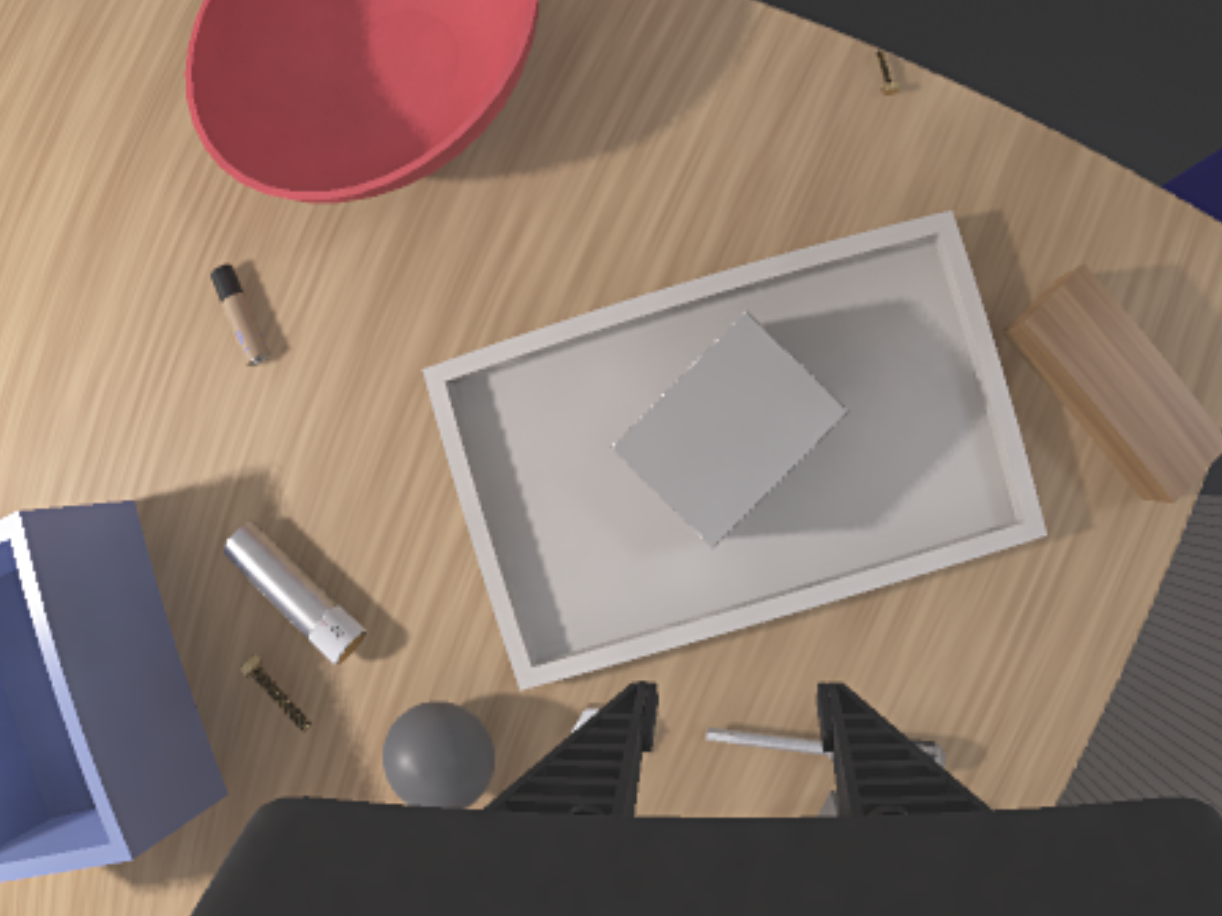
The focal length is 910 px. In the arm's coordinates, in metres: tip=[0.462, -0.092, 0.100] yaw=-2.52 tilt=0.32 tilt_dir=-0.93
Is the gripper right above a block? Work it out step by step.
Block: pixel (728, 430)
Where the gripper would land: (740, 570)
Offset right in the picture ~ -0.002 m
Offset up in the picture ~ 0.050 m
Picture right, in the arm's axes = (cos(yaw), sin(yaw)) = (cos(-2.52), sin(-2.52)) = (-0.813, -0.582)
Picture up, in the arm's axes = (-sin(yaw), cos(yaw)) = (0.582, -0.813)
Move = offset right * picture right + offset up * picture up = -0.002 * (-0.813, -0.582) + 0.050 * (0.582, -0.813) = (0.031, -0.039) m
Target = tip + move = (0.462, -0.092) + (0.031, -0.039) = (0.493, -0.131) m
Distance to move = sqrt(0.031**2 + (-0.039)**2) = 0.050 m
Lined up (within 0.02 m)? 0.050 >= 0.02, so no
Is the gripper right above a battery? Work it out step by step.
Battery: pixel (293, 591)
Where the gripper would land: (740, 570)
Offset right in the picture ~ -0.170 m
Offset up in the picture ~ -0.007 m
Picture right, in the arm's axes = (cos(yaw), sin(yaw)) = (cos(-2.52), sin(-2.52)) = (-0.813, -0.582)
Picture up, in the arm's axes = (-sin(yaw), cos(yaw)) = (0.582, -0.813)
Move = offset right * picture right + offset up * picture up = -0.170 * (-0.813, -0.582) + (-0.007) * (0.582, -0.813) = (0.134, 0.105) m
Target = tip + move = (0.462, -0.092) + (0.134, 0.105) = (0.596, 0.013) m
Distance to move = sqrt(0.134**2 + 0.105**2) = 0.170 m
Lined up (within 0.02 m)? 0.170 >= 0.02, so no
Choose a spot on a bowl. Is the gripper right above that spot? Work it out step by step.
Bowl: pixel (362, 36)
Where the gripper would land: (740, 570)
Offset right in the picture ~ -0.154 m
Offset up in the picture ~ 0.218 m
Picture right, in the arm's axes = (cos(yaw), sin(yaw)) = (cos(-2.52), sin(-2.52)) = (-0.813, -0.582)
Picture up, in the arm's axes = (-sin(yaw), cos(yaw)) = (0.582, -0.813)
Move = offset right * picture right + offset up * picture up = -0.154 * (-0.813, -0.582) + 0.218 * (0.582, -0.813) = (0.252, -0.088) m
Target = tip + move = (0.462, -0.092) + (0.252, -0.088) = (0.714, -0.180) m
Distance to move = sqrt(0.252**2 + (-0.088)**2) = 0.267 m
Lined up (within 0.02 m)? 0.267 >= 0.02, so no
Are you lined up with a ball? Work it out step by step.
Ball: pixel (438, 756)
Where the gripper would land: (740, 570)
Offset right in the picture ~ -0.105 m
Offset up in the picture ~ -0.061 m
Picture right, in the arm's axes = (cos(yaw), sin(yaw)) = (cos(-2.52), sin(-2.52)) = (-0.813, -0.582)
Picture up, in the arm's axes = (-sin(yaw), cos(yaw)) = (0.582, -0.813)
Move = offset right * picture right + offset up * picture up = -0.105 * (-0.813, -0.582) + (-0.061) * (0.582, -0.813) = (0.050, 0.111) m
Target = tip + move = (0.462, -0.092) + (0.050, 0.111) = (0.512, 0.019) m
Distance to move = sqrt(0.050**2 + 0.111**2) = 0.122 m
Lined up (within 0.02 m)? 0.122 >= 0.02, so no
